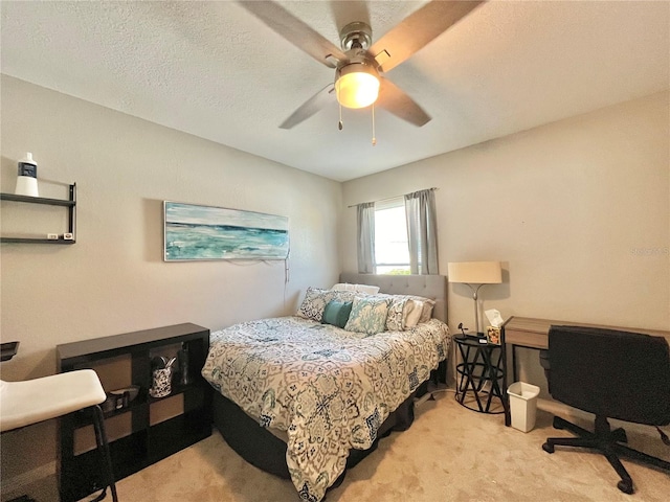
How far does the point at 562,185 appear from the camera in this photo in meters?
2.54

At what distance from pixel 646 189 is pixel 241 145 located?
3573mm

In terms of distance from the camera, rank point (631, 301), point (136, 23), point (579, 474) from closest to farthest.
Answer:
point (136, 23)
point (579, 474)
point (631, 301)

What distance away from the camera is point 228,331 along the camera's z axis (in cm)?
265

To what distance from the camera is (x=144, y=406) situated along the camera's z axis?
201 centimetres

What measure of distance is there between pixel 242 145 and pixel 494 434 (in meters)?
3.48

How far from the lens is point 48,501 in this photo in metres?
1.70

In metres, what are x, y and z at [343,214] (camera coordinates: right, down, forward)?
(0.14, -0.55, 4.32)

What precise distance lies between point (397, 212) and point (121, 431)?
350 centimetres

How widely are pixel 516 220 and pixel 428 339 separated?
4.80ft

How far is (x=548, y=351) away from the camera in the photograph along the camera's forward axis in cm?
201

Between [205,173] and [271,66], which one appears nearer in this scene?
[271,66]

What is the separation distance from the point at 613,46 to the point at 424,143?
4.96 ft

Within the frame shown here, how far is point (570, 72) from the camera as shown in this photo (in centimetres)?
189

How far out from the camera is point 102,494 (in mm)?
1645

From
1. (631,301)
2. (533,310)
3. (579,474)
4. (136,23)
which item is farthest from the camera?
(533,310)

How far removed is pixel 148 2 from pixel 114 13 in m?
0.20

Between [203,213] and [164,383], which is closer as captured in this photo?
[164,383]

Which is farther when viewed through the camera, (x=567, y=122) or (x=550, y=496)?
(x=567, y=122)

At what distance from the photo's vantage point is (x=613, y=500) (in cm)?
157

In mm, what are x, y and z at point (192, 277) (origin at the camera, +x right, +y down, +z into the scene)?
(-1359, 254, 2688)

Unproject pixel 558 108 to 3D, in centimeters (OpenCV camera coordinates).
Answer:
(185, -118, 234)

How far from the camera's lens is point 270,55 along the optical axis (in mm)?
1701
